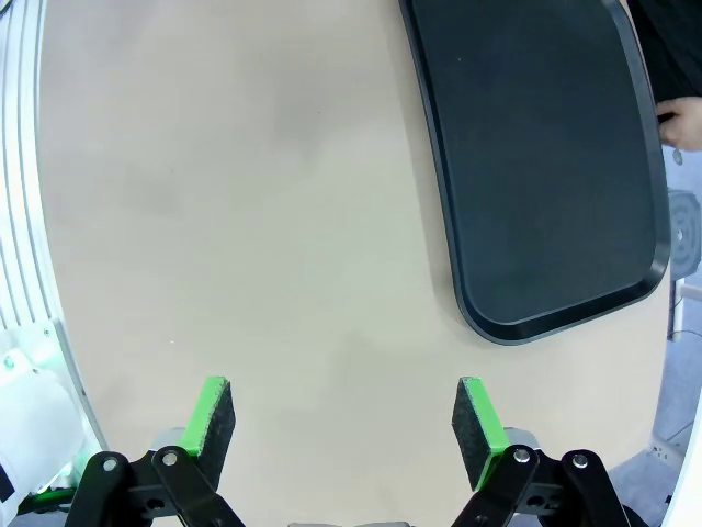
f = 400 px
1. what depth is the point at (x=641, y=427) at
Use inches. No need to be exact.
15 inches, roughly.
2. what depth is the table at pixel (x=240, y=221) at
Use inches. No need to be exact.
11 inches, roughly.
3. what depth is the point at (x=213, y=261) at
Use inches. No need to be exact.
11 inches, roughly.
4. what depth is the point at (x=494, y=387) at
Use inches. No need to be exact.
13 inches, roughly.
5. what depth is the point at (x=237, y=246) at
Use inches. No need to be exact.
11 inches, roughly.
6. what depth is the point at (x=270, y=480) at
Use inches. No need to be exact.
12 inches, roughly.
